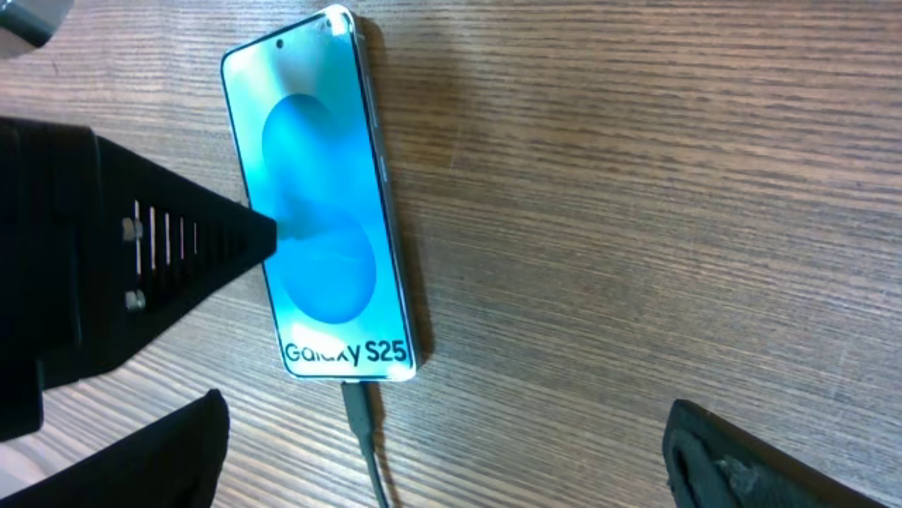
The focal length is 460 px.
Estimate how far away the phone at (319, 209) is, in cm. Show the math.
True size ≈ 14.3 cm
Opposite edges: (287, 27), (350, 376)
Size in the image = √((350 − 287)² + (376 − 27)²) = 355 px
Distance = focal length × true size / size in the image = 460 × 14.3 / 355 = 18.5 cm
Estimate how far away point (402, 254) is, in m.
0.18
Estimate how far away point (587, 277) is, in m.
0.16
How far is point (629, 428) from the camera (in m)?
0.17
